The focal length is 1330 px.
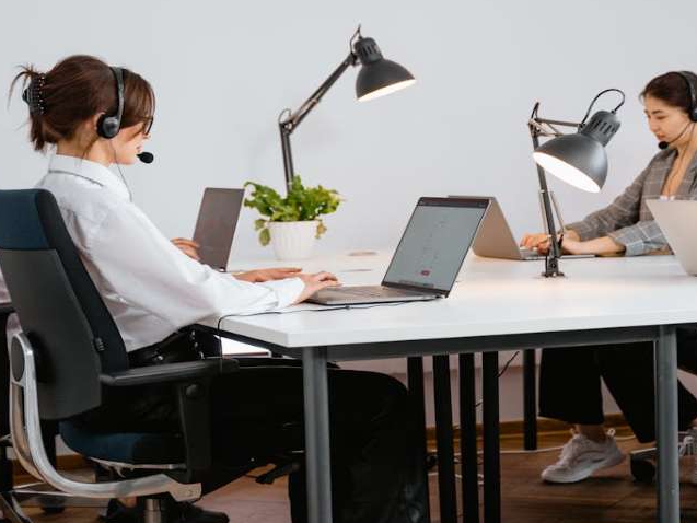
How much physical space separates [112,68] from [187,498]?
2.75 feet

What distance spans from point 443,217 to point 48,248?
0.83 meters

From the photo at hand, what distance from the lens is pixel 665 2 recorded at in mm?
5076

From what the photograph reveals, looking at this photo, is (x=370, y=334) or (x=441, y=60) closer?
(x=370, y=334)

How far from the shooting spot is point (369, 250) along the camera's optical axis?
4.80 meters

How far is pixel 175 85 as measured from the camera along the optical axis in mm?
4639

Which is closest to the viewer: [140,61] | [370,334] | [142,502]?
[370,334]

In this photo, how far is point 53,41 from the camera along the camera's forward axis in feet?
14.8

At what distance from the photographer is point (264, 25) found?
472 cm

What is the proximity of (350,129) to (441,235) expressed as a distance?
7.05 feet

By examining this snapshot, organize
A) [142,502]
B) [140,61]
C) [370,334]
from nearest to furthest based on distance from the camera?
[370,334]
[142,502]
[140,61]

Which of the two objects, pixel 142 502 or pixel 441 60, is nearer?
pixel 142 502

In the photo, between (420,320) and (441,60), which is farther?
(441,60)

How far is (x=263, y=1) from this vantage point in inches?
186

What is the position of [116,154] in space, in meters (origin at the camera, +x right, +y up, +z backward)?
(-0.45, 0.21, -2.66)

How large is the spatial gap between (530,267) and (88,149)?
1.34 meters

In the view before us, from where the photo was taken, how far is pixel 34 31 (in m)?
4.49

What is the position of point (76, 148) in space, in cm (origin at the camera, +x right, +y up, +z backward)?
(-53, 22, -264)

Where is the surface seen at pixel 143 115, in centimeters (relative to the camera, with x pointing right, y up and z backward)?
(-40, 29, -268)

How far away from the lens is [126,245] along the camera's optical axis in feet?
8.02

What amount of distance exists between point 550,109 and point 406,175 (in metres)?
0.63

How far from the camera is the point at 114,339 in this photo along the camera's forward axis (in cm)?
240

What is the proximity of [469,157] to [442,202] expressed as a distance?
2207 mm
